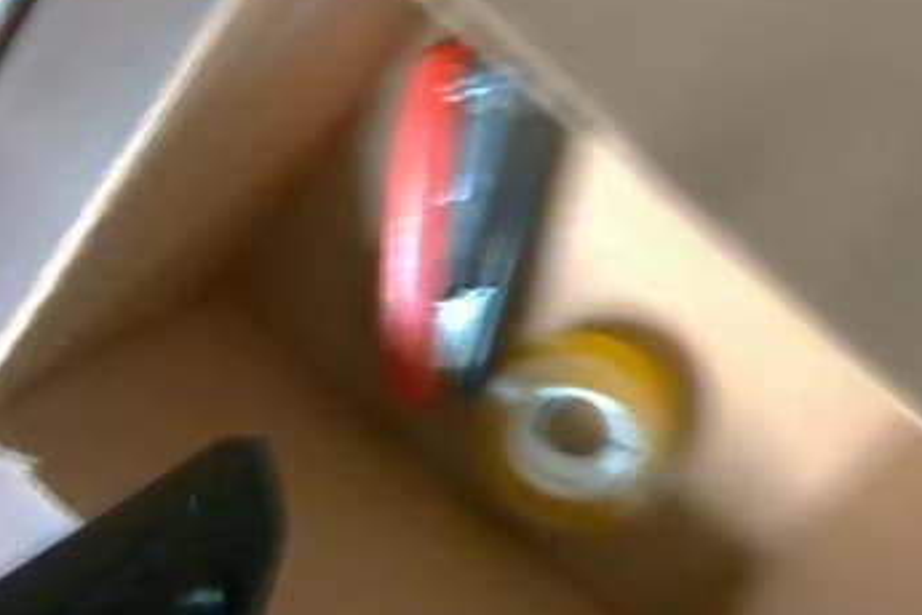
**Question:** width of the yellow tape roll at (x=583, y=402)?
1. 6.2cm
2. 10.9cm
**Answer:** 1. 6.2cm

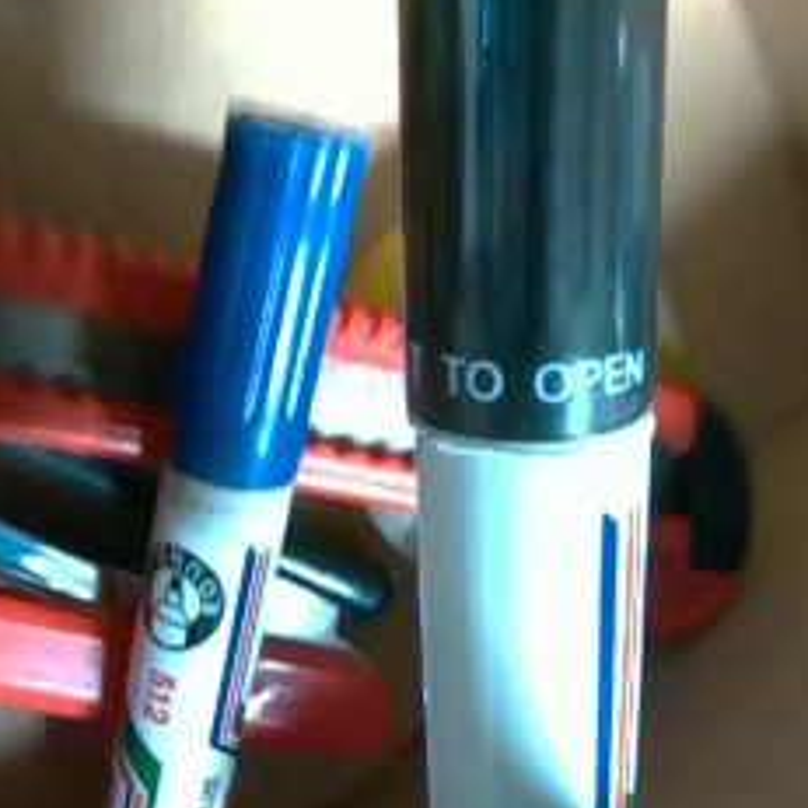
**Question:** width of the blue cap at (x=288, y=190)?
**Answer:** 1.4cm

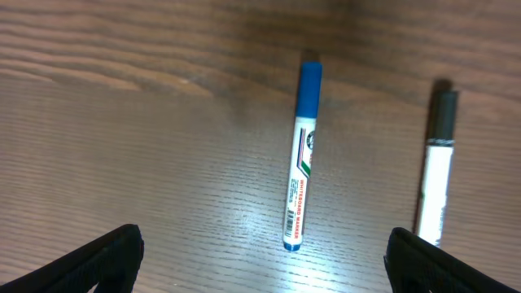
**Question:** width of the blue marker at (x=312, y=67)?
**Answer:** 1.4cm

